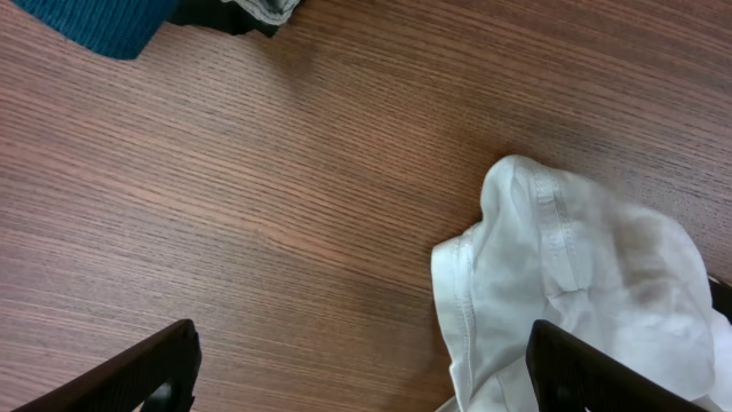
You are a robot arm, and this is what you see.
With respect to the gripper, is the blue garment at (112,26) located on the left or on the right? Left, as far as I can tell.
With respect to the gripper, is the white fabric at (550,245) located on the left or on the right? Right, as far as I can tell.
How far must the end effector move forward until its tips are level with the blue garment? Looks like 20 mm.
In the wrist camera image, does the gripper need to move up or down to point straight at the blue garment? Head up to aim at the blue garment.
